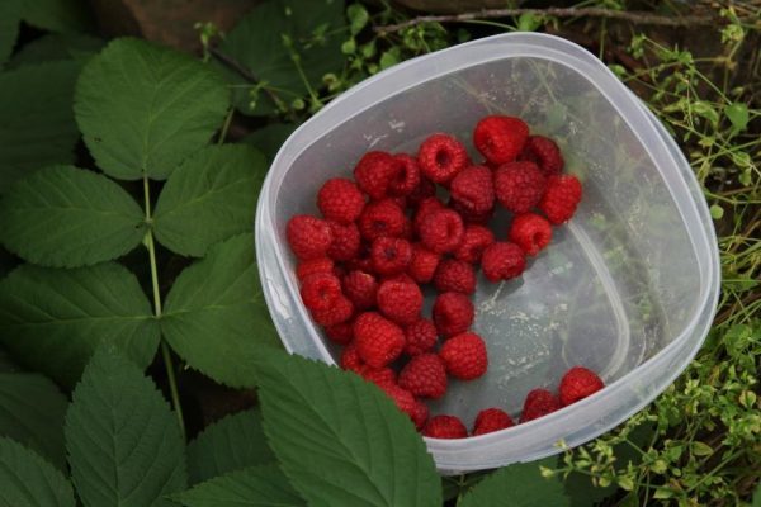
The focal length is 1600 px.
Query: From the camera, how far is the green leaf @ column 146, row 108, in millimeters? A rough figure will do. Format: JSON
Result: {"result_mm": 589}
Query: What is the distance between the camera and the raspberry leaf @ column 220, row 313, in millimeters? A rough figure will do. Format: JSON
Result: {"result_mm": 578}
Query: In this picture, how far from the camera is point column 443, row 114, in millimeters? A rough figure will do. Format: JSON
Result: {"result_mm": 623}
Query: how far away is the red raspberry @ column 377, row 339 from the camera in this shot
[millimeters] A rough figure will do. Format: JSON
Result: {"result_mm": 587}
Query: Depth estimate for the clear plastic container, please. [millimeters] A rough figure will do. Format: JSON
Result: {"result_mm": 635}
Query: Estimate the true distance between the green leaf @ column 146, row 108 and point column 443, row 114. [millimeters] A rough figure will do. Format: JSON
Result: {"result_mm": 116}
